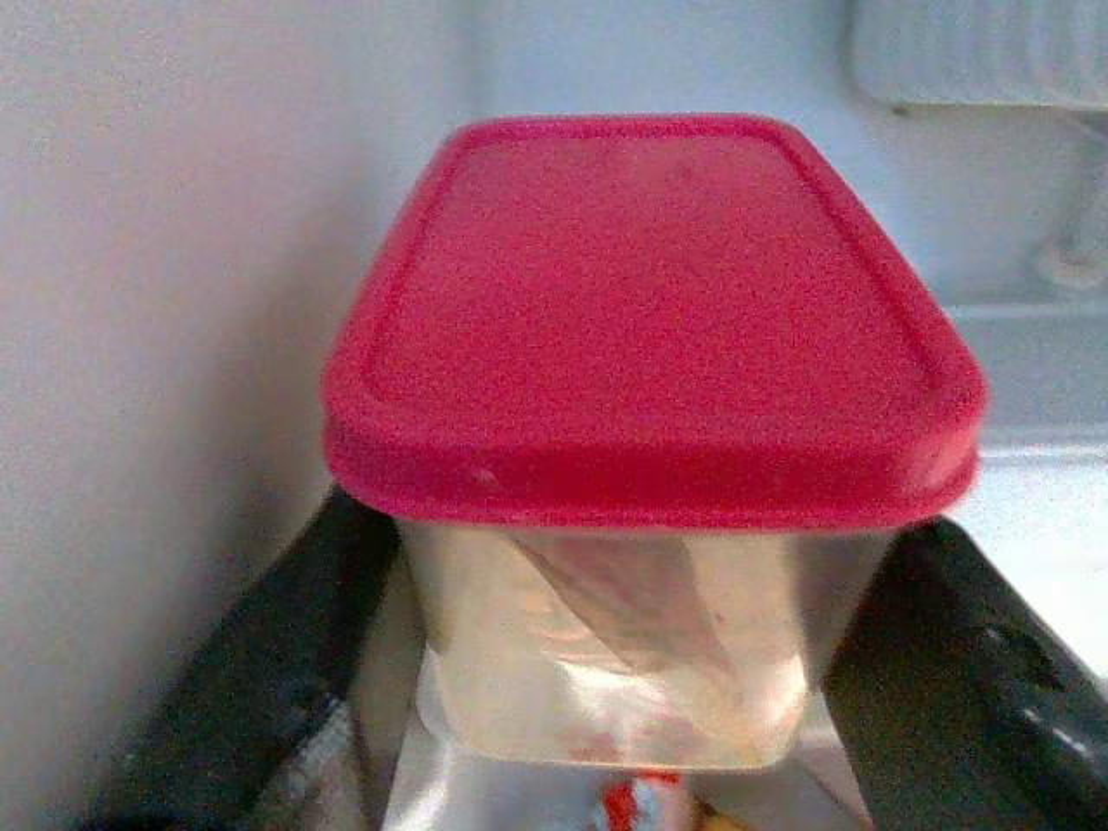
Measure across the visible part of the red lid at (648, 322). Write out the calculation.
True size: about 5.9 cm
Opposite edges: (348, 322), (947, 322)
Size in the image = 947 - 348 = 599 px
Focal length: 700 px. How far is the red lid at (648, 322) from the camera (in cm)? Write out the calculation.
Depth = focal length * true size / size in the image = 700 * 5.9 / 599 = 6.9 cm
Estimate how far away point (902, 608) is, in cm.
7.2
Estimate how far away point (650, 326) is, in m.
0.070
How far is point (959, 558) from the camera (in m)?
0.070
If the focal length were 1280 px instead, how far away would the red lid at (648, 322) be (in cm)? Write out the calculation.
Depth = focal length * true size / size in the image = 1280 * 5.9 / 599 = 12.6 cm
